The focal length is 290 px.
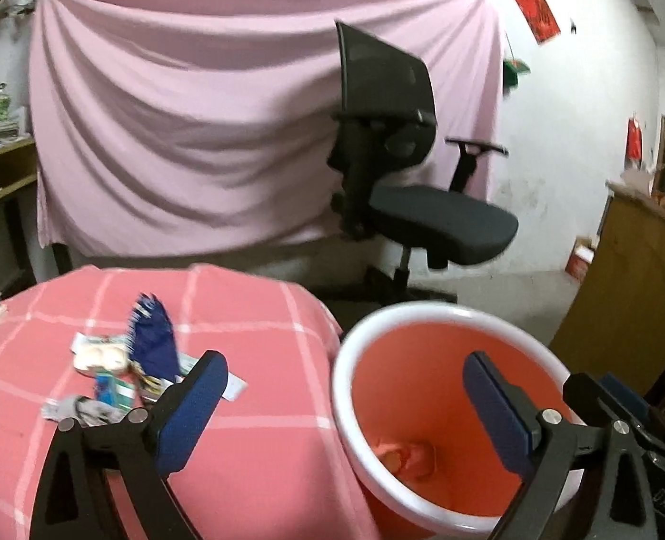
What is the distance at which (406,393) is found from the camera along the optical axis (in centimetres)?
36.7

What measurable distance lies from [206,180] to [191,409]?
920 millimetres

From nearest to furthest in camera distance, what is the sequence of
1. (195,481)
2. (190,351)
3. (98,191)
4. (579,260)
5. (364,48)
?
(195,481) < (190,351) < (364,48) < (98,191) < (579,260)

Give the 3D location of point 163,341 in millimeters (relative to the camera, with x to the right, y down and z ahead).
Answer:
(-131, 55, 195)

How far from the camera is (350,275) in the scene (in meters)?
1.241

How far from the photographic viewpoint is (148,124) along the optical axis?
0.691 meters

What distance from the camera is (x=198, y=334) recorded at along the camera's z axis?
8.97 inches

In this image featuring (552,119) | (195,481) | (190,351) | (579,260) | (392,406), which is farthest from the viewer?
(579,260)

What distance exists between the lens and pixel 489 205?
80.6 centimetres

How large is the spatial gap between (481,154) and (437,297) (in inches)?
21.25

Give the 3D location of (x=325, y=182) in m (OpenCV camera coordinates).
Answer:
(-0.025, -0.297, 0.968)

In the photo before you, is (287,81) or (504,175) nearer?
(287,81)

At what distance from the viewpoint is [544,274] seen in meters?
1.649

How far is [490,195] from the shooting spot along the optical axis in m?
1.067

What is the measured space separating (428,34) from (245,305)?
1.134 metres

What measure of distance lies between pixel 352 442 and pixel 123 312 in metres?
0.233

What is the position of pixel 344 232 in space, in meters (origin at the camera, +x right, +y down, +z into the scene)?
(0.029, -0.090, 0.707)

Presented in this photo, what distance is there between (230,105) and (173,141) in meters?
0.210

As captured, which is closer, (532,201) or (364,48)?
(364,48)

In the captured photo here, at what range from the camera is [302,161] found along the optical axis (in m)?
0.919

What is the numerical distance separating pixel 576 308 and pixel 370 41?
0.984 meters

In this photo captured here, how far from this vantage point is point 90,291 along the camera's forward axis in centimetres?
23.3

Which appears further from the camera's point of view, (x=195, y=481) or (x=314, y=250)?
(x=314, y=250)
